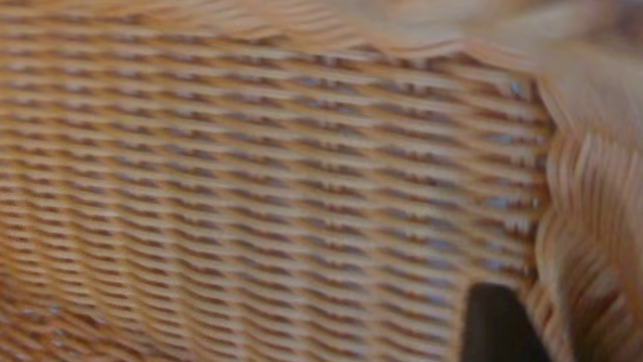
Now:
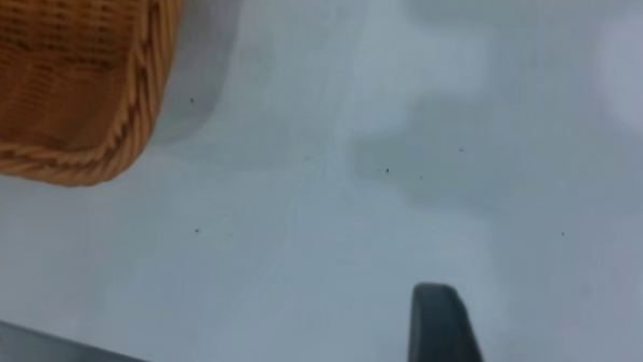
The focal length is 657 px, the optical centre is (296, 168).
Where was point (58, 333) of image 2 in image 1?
out of view
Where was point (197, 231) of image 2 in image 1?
out of view
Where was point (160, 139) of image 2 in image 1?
out of view
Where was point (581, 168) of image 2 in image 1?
out of view
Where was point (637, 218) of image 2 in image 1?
out of view
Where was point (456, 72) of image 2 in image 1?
out of view
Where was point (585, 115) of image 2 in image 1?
out of view
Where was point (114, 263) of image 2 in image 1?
out of view
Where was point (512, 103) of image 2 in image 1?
out of view
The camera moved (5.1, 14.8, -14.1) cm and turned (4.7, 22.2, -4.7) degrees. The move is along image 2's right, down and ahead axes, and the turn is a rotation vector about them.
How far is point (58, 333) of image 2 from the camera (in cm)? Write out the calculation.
Same point in image 1: out of view, so can't triangulate
Estimated depth ≈ 38.7 cm
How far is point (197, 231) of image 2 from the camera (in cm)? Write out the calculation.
Same point in image 1: out of view, so can't triangulate
Estimated depth ≈ 36.3 cm
